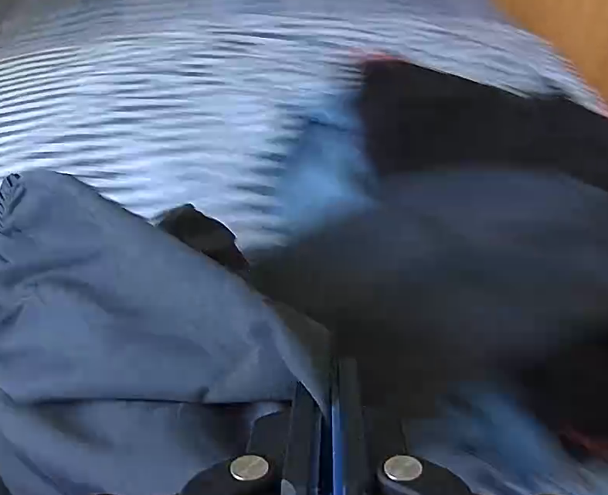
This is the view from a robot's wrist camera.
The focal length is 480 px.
Which is further into the scene, the spot at 529,32 or the spot at 102,159?
Comparing the spot at 102,159 and the spot at 529,32, the more distant object is the spot at 529,32.
Between the spot at 412,118 and the spot at 476,455, which is at greater depth?
Comparing how far the spot at 412,118 and the spot at 476,455 are from the camera, the farther is the spot at 412,118.
depth of the spot at 290,52
The depth of the spot at 290,52 is 55.7 cm.
Depth of the spot at 487,483 from the viewer?
From the viewpoint of this photo, the spot at 487,483 is 21.1 cm away.
Find the distance between the spot at 255,489 and the camera.
From the lens, the spot at 255,489 is about 7.2 cm away.
